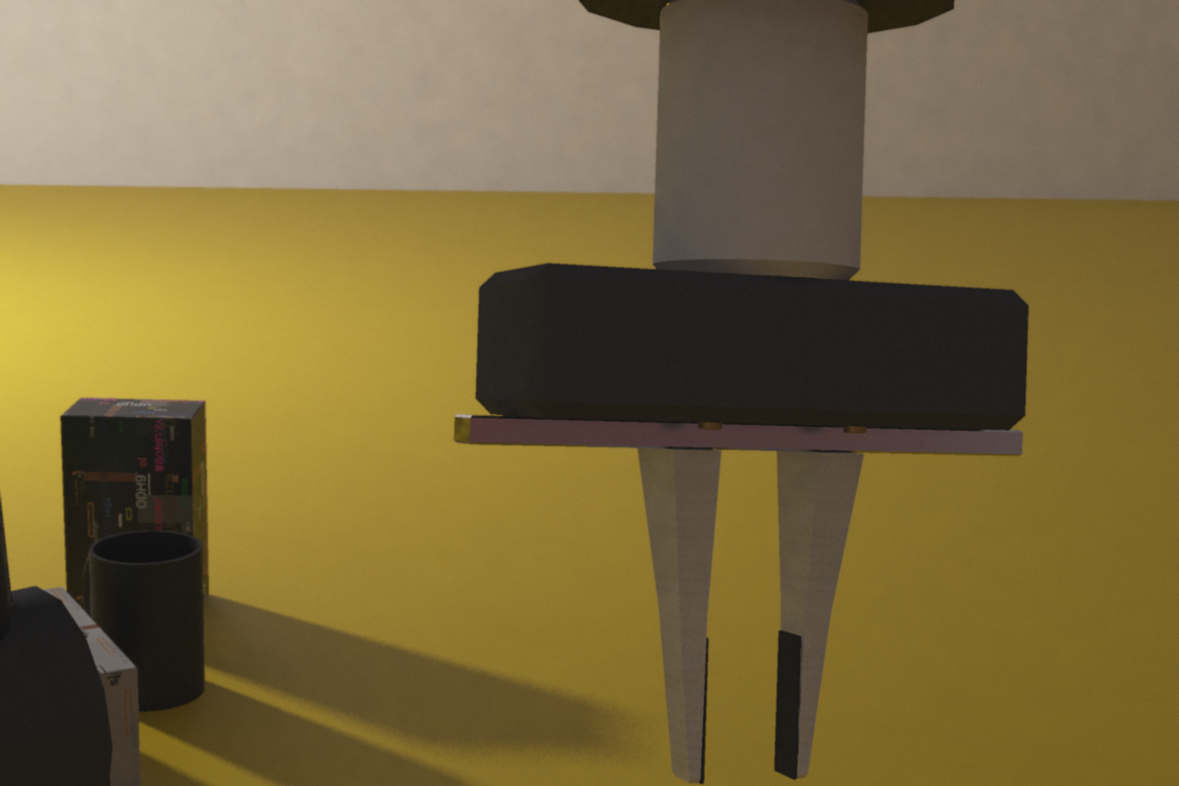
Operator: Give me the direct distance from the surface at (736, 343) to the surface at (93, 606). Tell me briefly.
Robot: That's roughly 1.00 meters.
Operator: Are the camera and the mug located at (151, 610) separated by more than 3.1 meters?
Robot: no
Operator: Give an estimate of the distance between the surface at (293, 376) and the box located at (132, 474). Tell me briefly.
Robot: Close to 0.89 meters.
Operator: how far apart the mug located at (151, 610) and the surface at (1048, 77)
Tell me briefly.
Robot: Approximately 3.60 meters.
